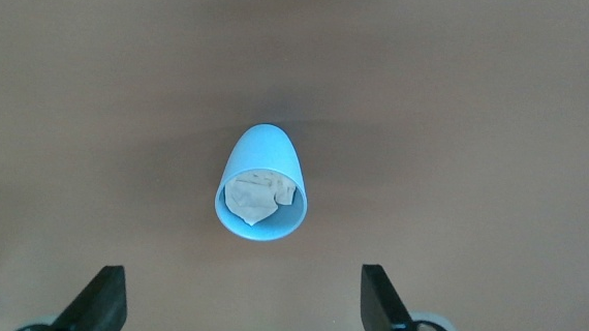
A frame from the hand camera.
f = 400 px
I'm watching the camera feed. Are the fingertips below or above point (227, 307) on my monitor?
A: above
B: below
A
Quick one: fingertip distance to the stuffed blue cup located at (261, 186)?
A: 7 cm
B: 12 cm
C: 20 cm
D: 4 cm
C
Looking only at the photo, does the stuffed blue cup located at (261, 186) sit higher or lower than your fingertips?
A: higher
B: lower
A
